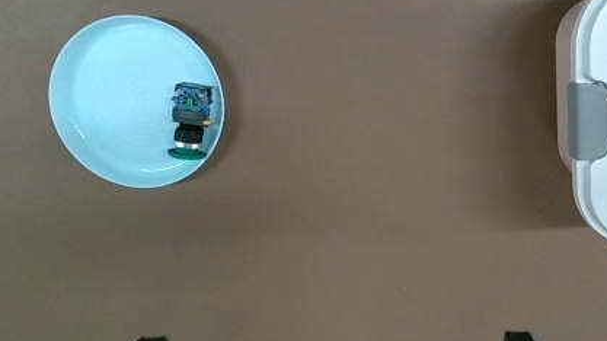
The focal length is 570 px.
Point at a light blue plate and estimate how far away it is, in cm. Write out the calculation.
Location: (117, 72)
Edge pixels: (136, 16), (136, 187)
Span in the image = 187 - 16 = 171 px
Physical span ≈ 18.4 cm
Depth = focal length · physical span / span in the image = 570 · 18.4 / 171 = 61.3 cm
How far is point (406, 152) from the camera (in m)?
0.63
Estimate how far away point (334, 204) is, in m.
0.64
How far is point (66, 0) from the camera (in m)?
0.59
